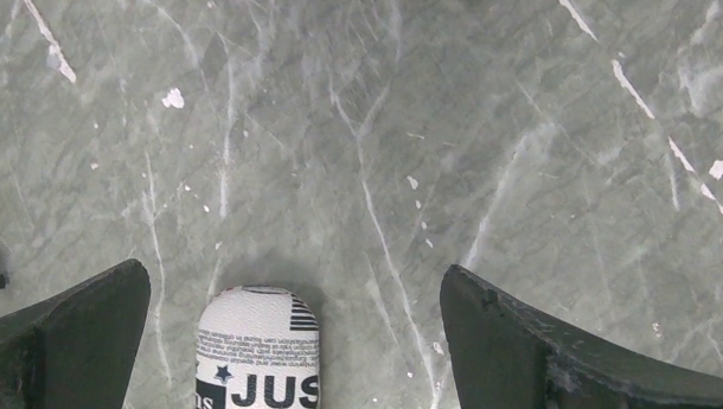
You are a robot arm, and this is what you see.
**Question:** Tell me how far into the scene the grey lettered pouch at <260, 397> sits, measured from the camera.
**Answer:** 23.5 cm

**Question:** Tell me the distance between the camera and the spot at <629, 344>.
**Answer:** 24.2 cm

**Question:** Compare the depth of the spot at <477, 112> and the spot at <107, 398>. Which is farther?
**Answer:** the spot at <477, 112>

**Question:** What's the depth to the spot at <23, 128>?
**Answer:** 28.9 cm

**Question:** what is distance of the spot at <287, 151> to the camera
**Answer:** 26.2 cm

**Question:** What distance is the spot at <240, 154> from the camera at?
**Answer:** 26.7 cm

**Question:** Quick one: depth of the spot at <424, 295>?
**Answer:** 25.6 cm

**Question:** What is the distance between the grey lettered pouch at <260, 397> and the spot at <629, 344>, measured point to point?
**Answer:** 17.1 cm

